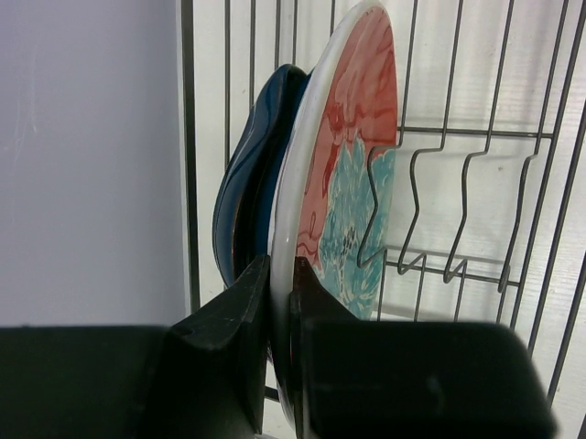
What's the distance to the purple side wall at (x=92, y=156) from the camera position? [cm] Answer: 30.8 centimeters
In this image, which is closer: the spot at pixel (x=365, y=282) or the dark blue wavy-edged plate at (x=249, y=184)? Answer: The dark blue wavy-edged plate at (x=249, y=184)
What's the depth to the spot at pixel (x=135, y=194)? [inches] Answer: 14.0 inches
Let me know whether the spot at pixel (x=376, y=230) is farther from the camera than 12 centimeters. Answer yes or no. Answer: Yes
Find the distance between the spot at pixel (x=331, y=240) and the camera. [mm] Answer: 194 millimeters
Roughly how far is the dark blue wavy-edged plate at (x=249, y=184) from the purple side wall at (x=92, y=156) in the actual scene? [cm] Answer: 21.9 centimeters
